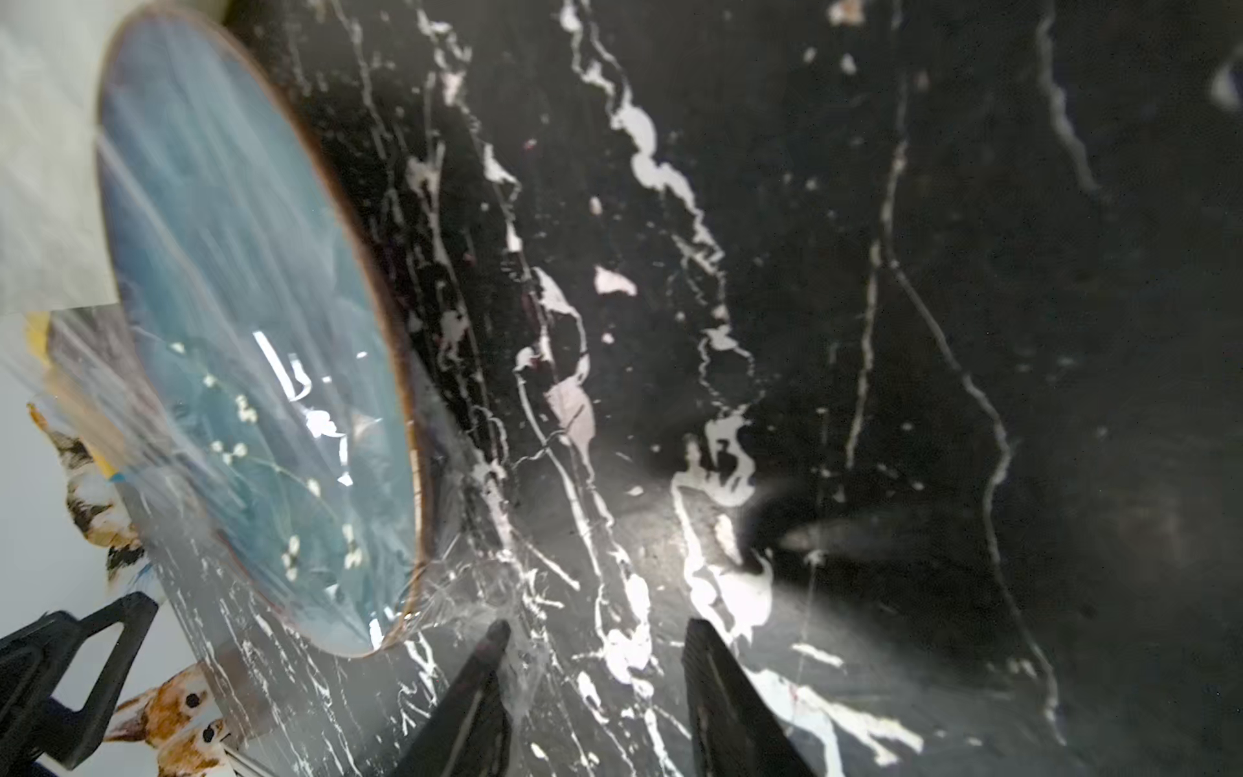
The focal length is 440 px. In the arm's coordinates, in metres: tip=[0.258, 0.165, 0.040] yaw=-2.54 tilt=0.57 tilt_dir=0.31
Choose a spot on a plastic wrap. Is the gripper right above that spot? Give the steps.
Plastic wrap: pixel (470, 592)
Spot straight below the gripper: (659, 567)
Gap right in the image ≈ -0.076 m
Gap up in the image ≈ -0.042 m
Image right, in the arm's axes = (cos(yaw), sin(yaw)) = (cos(-2.54), sin(-2.54)) = (-0.824, -0.566)
Image up, in the arm's axes = (-sin(yaw), cos(yaw)) = (0.566, -0.824)
Move = gap right · image right + gap up · image up = -0.076 · (-0.824, -0.566) + (-0.042) · (0.566, -0.824) = (0.039, 0.078) m
Target = tip + move = (0.258, 0.165) + (0.039, 0.078) = (0.297, 0.243) m
Length of the move = √(0.039² + 0.078²) = 0.087 m
Lined up (within 0.02 m)? 0.087 ≥ 0.02, so no
